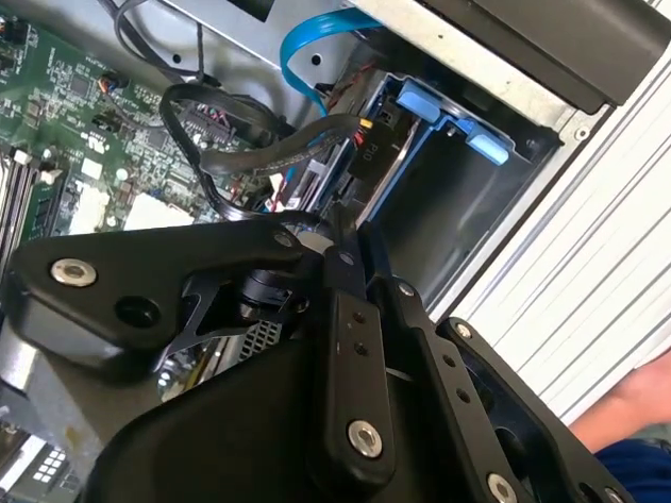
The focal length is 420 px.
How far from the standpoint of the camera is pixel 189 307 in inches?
3.65

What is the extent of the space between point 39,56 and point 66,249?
288 mm

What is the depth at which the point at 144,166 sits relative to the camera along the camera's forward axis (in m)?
0.310

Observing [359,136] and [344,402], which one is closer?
[344,402]

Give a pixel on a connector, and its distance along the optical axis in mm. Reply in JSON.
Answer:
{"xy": [369, 147], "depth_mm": 164}

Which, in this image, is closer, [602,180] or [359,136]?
[359,136]

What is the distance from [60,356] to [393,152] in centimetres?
13.7

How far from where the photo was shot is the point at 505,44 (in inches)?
5.38

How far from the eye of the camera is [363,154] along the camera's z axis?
16.6 cm

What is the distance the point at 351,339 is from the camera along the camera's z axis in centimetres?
8.8

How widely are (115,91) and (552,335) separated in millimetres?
415

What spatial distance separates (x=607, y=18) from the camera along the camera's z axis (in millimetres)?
134

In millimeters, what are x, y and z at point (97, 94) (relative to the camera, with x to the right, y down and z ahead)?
(-166, -110, 291)

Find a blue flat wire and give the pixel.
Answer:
(317, 30)

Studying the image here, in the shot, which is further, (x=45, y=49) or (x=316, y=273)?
(x=45, y=49)

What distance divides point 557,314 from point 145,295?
389 mm

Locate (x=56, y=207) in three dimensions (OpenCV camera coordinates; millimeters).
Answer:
(-215, -34, 322)

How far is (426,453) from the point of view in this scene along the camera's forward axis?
0.076 m

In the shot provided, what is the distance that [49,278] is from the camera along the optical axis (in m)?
0.069
